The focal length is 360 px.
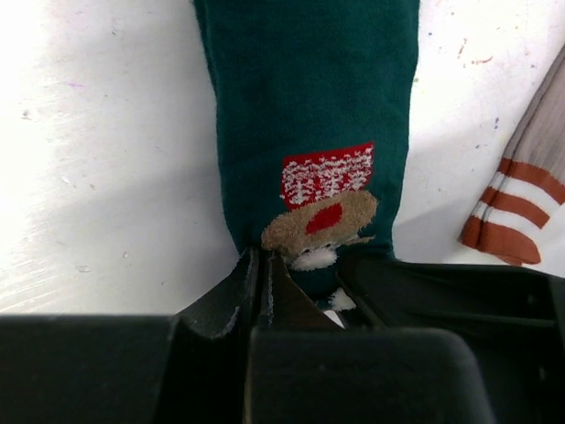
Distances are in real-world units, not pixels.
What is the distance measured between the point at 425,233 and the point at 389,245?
1.85 inches

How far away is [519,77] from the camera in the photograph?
18.6 centimetres

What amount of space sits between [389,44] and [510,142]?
0.115 metres

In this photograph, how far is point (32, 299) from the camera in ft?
0.406

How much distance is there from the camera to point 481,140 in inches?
7.60

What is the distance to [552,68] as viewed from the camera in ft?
0.635

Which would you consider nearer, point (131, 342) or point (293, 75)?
point (131, 342)

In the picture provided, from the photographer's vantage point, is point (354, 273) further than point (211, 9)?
Yes

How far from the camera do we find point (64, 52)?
10.1 centimetres

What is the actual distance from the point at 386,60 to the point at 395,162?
0.135 ft

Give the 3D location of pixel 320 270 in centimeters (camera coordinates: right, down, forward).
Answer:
(1.6, 2.6, 15.8)

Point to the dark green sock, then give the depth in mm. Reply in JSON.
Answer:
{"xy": [309, 102], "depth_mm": 126}

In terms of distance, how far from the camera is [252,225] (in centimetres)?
14.1

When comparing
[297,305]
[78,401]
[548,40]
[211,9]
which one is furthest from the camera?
[548,40]

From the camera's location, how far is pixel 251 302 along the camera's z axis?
0.089m

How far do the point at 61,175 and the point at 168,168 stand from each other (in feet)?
0.109

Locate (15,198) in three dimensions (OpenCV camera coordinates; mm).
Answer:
(-83, -4, 110)

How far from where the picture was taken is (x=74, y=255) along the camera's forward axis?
124 mm
